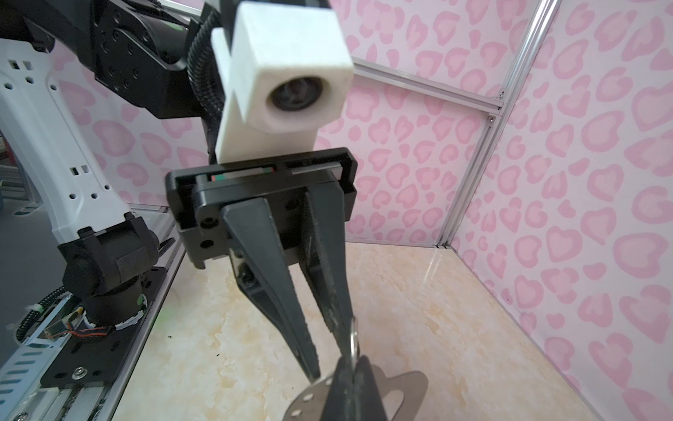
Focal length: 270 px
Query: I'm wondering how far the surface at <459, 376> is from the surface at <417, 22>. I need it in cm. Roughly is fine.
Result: 68
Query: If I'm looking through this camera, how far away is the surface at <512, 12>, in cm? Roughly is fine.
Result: 62
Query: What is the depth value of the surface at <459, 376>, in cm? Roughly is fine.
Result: 43
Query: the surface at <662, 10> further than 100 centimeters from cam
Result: Nope.
